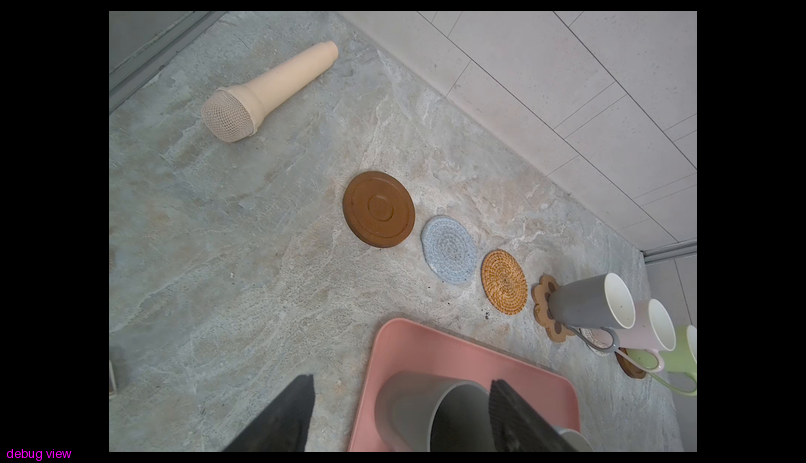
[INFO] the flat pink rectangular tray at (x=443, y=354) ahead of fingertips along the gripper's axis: 6.8 inches
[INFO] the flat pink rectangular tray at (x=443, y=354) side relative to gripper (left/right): right
